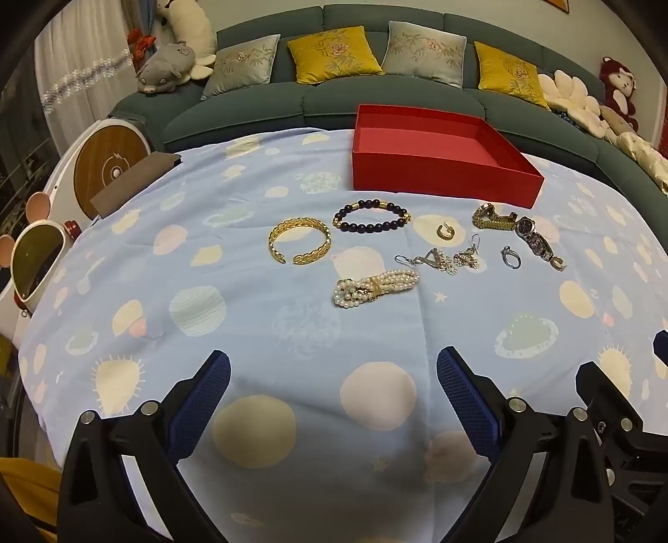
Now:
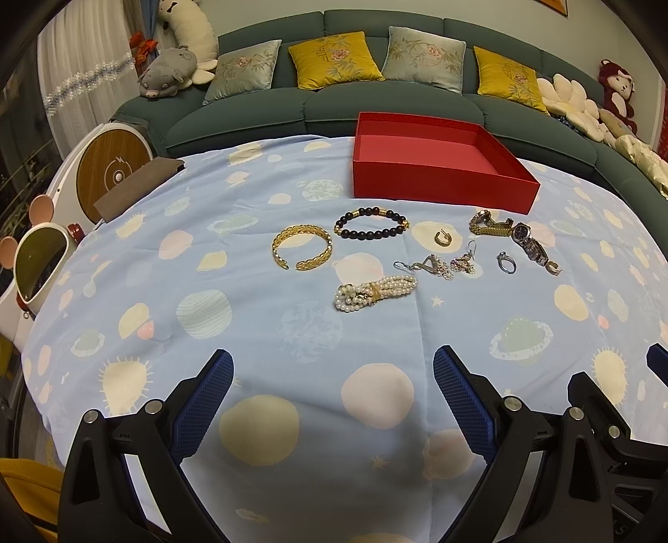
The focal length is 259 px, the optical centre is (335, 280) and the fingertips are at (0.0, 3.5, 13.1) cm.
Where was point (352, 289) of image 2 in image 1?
[352, 284]
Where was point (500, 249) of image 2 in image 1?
[504, 243]
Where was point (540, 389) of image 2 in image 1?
[546, 387]
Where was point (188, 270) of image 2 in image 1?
[182, 265]
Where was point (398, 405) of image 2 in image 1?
[399, 406]
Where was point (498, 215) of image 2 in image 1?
[502, 209]
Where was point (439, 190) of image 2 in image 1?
[440, 182]
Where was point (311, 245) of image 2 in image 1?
[308, 238]
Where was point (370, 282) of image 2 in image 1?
[371, 276]
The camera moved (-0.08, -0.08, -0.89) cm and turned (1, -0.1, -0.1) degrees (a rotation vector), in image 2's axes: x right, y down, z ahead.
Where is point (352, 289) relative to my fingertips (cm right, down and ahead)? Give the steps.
In image 1: (352, 284)
Lens distortion: small
Without the rotation = (352, 284) rotated by (-1, 0.1, 0.1) degrees = (352, 289)
Parallax in x = 352 − 352 = 0 px, too small to triangulate
Estimated depth ≈ 19.9 cm
Right of the camera = (x − centre x) × depth / focal length = (352 − 335) × 19.9 / 259 = 1.3 cm
Down from the camera = (y − centre y) × depth / focal length = (289 − 280) × 19.9 / 259 = 0.7 cm
From the fingertips = (right, down, depth) − fingertips = (1.3, 0.7, 19.9) − (0.0, 3.5, 13.1) = (1.3, -2.8, 6.8) cm
Between the fingers? no
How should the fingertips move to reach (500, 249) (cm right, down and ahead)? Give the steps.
In image 1: (504, 243)
Lens distortion: too large to triangulate
Estimated depth ≈ 23.0 cm
Right of the camera ≈ 17.3 cm
Down from the camera ≈ -3.3 cm
From the fingertips = (right, down, depth) − fingertips = (17.3, -3.3, 23.0) − (0.0, 3.5, 13.1) = (17.3, -6.8, 9.9) cm
Between the fingers? no
